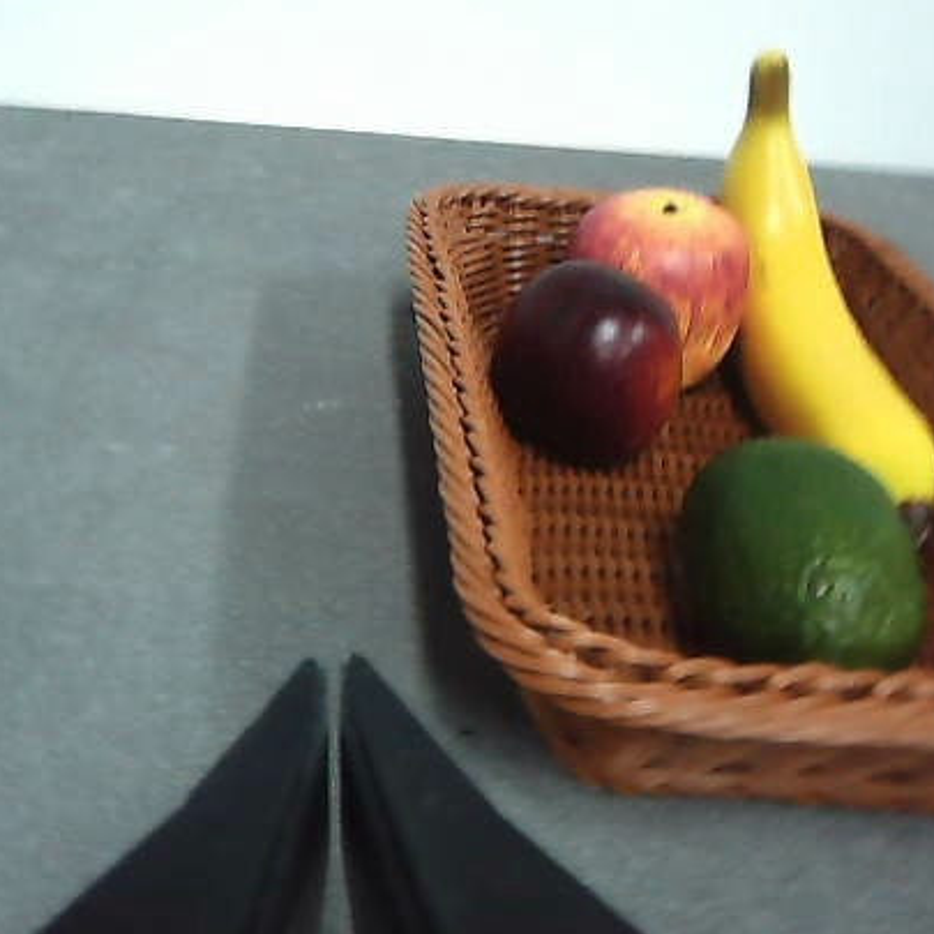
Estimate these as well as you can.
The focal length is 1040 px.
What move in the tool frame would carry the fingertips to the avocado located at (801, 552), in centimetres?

right by 11.1 centimetres, down by 4.3 centimetres and forward by 12.2 centimetres

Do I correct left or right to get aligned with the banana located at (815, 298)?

right

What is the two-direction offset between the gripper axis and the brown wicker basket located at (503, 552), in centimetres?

right by 3.6 centimetres and down by 3.3 centimetres

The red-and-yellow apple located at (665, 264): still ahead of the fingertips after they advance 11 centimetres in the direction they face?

yes

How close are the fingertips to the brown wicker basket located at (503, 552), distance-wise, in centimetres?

11.3 centimetres

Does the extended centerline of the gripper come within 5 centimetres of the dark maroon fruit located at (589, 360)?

no

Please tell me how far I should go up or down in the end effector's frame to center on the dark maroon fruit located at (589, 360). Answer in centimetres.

down by 2.2 centimetres

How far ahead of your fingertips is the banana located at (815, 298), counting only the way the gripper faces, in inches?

10.5 inches

